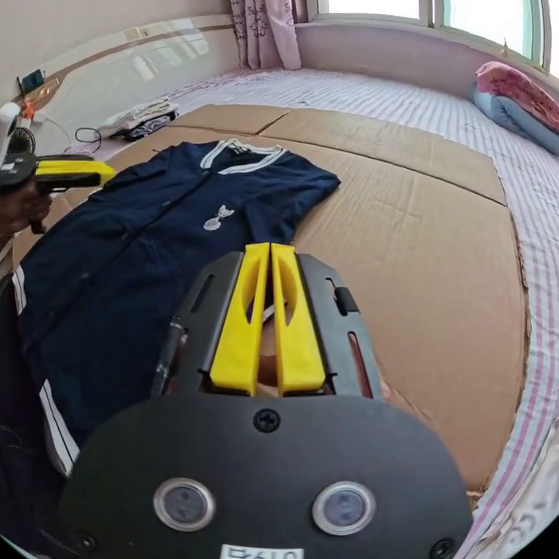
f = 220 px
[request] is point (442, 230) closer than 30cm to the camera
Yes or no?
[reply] no
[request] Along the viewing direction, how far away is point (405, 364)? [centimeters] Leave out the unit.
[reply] 28.6
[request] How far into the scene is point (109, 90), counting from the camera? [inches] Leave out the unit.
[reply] 43.7
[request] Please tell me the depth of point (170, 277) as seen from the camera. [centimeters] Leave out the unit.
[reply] 40.0
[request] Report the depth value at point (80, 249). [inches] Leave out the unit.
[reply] 18.2
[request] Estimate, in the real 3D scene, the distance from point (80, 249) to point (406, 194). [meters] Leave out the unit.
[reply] 0.886
